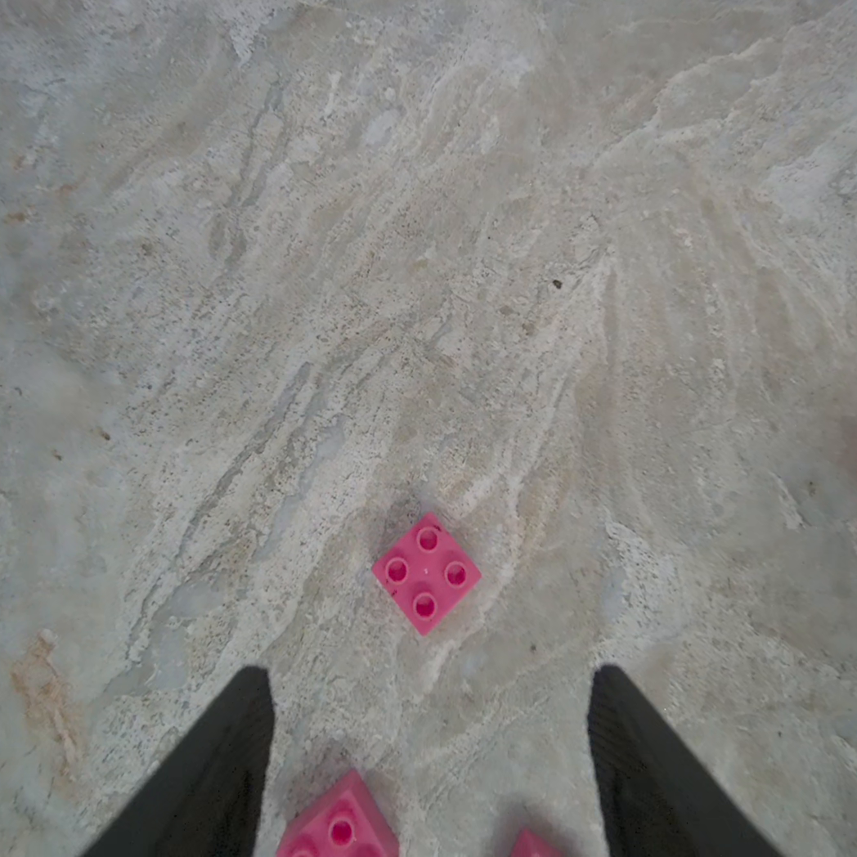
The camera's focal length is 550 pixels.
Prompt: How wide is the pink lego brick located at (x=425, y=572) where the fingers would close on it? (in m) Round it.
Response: About 0.03 m.

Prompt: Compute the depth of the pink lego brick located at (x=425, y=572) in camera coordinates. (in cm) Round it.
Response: About 21 cm from the camera.

